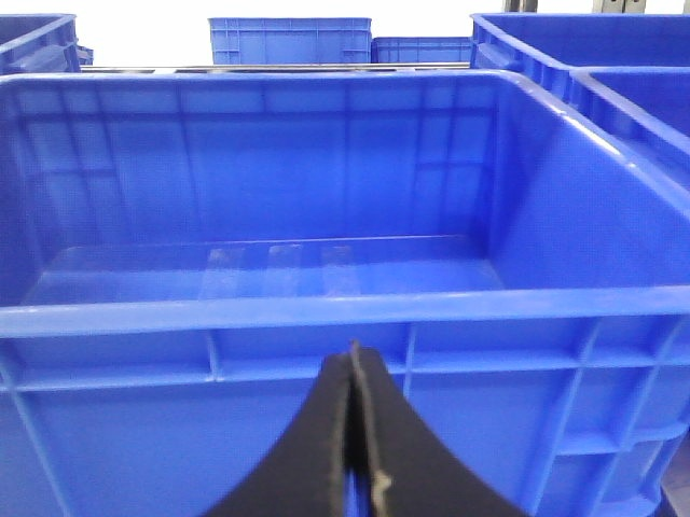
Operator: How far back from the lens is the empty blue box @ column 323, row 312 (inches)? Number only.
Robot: 6.8
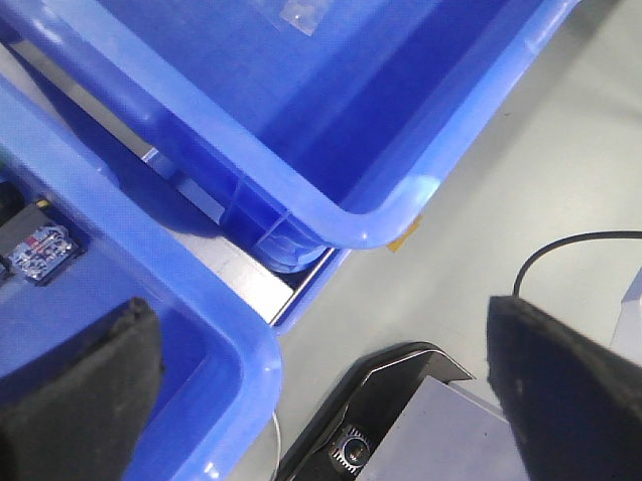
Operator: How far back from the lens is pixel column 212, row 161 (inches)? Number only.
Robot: 9.1
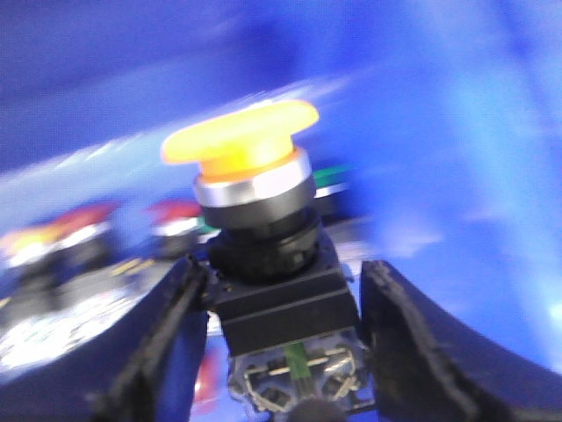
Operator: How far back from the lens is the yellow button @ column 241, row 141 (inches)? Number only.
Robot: 3.7
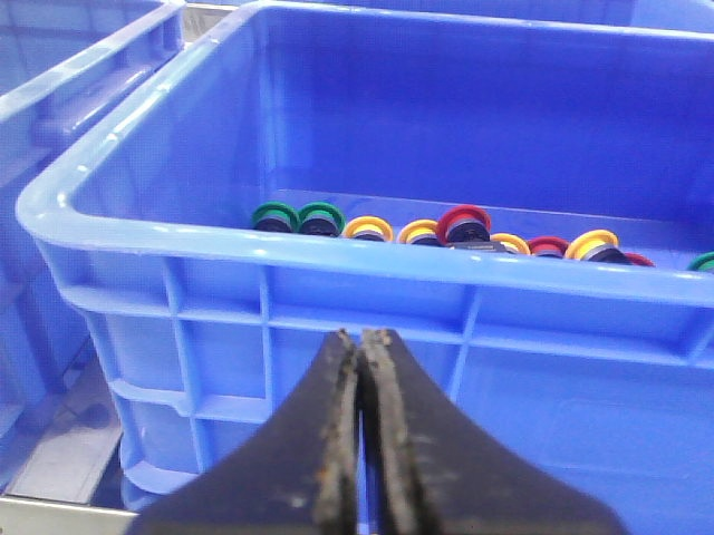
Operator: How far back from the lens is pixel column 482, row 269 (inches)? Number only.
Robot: 6.3
